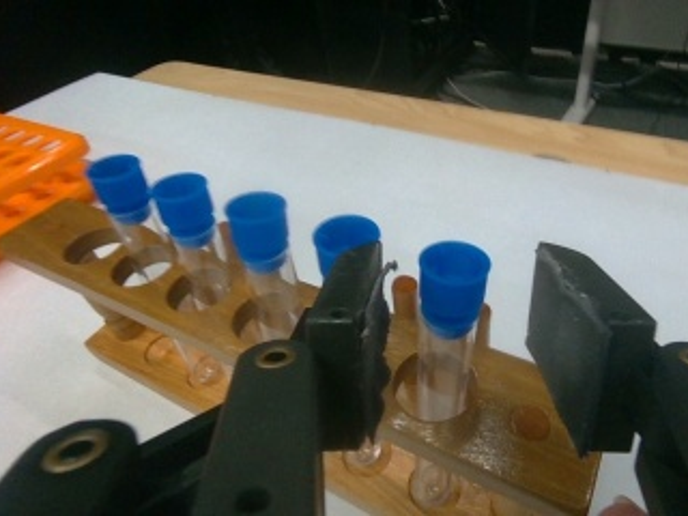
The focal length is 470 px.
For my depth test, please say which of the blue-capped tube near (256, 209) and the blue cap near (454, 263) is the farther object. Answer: the blue-capped tube
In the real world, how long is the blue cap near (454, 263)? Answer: 0.023 m
